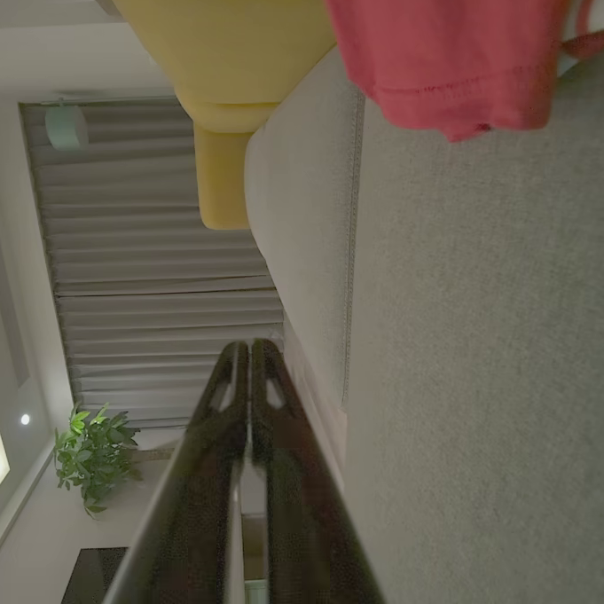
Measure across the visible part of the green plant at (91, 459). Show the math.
Real size ≈ 68.1 cm
Edges: (60, 486), (130, 427)
Size in the image = √((130 - 60)² + (486 - 427)²) = 92 px
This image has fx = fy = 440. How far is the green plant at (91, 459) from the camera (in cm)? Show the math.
Depth = focal length × real size / size in the image = 440 × 68.1 / 92 = 325.7 cm
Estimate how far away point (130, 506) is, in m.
3.260
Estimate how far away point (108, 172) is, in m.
3.479
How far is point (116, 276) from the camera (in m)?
3.760
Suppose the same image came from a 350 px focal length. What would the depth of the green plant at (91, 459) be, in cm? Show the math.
Depth = focal length × real size / size in the image = 350 × 68.1 / 92 = 259.1 cm
